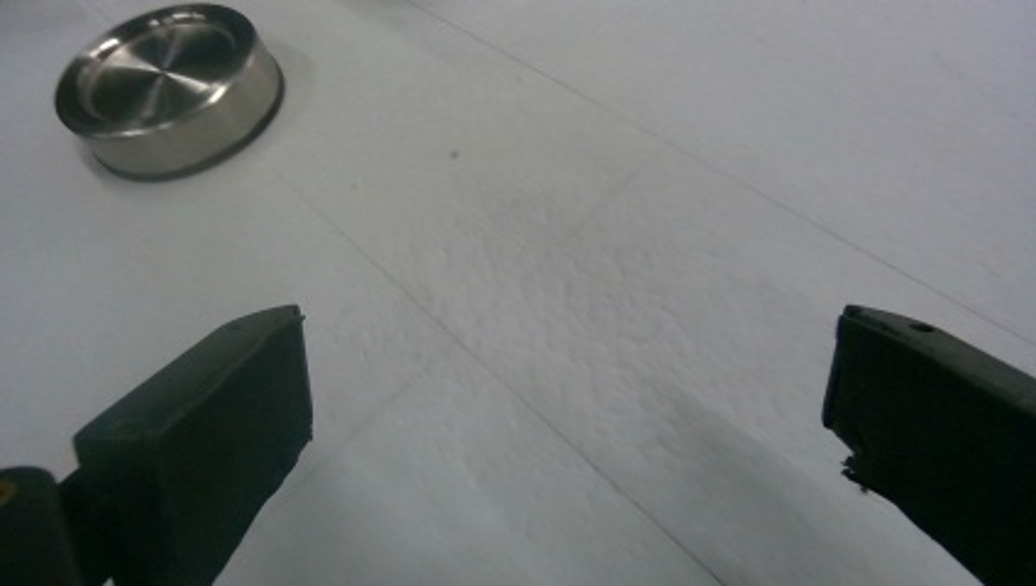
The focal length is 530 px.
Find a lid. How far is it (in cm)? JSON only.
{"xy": [169, 84], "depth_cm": 18.2}
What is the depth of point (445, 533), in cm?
12.2
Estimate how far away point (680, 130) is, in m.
0.176
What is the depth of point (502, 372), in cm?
14.0
